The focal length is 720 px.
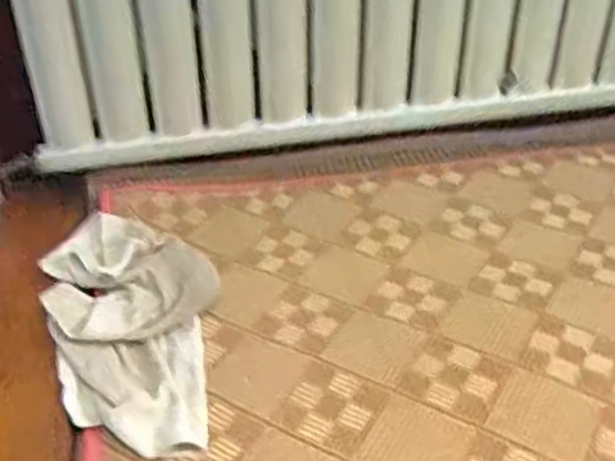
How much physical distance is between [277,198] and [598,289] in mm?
477

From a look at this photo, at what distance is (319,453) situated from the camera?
0.740 metres

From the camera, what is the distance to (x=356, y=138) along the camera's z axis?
3.780 ft

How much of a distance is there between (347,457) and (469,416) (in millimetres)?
138

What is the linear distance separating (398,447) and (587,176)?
0.601 m

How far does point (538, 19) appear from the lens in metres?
1.147

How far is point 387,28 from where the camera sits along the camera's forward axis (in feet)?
3.816

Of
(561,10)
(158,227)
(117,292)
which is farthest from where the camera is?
(561,10)

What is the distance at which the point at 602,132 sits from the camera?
1226 millimetres

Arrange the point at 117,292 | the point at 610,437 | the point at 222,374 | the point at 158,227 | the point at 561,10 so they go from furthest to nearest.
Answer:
1. the point at 561,10
2. the point at 158,227
3. the point at 117,292
4. the point at 222,374
5. the point at 610,437

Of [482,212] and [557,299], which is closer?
[557,299]

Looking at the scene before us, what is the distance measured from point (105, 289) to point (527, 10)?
77.1 cm

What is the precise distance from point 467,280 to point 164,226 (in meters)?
0.429

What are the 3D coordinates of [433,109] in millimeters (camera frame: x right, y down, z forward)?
(202, -195, 1165)

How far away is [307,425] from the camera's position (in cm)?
76.5

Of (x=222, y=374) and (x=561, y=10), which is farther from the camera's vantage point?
(x=561, y=10)

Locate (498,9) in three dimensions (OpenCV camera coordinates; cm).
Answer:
(30.0, -34.7, 113.5)

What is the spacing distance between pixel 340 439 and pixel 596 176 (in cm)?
63.4

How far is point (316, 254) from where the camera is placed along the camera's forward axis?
99.7 cm

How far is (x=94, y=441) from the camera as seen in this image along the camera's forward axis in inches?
29.37

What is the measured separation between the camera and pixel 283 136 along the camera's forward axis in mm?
1104

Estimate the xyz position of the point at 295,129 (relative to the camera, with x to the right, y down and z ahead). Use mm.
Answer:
(-18, -155, 1093)

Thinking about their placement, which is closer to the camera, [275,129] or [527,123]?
[275,129]
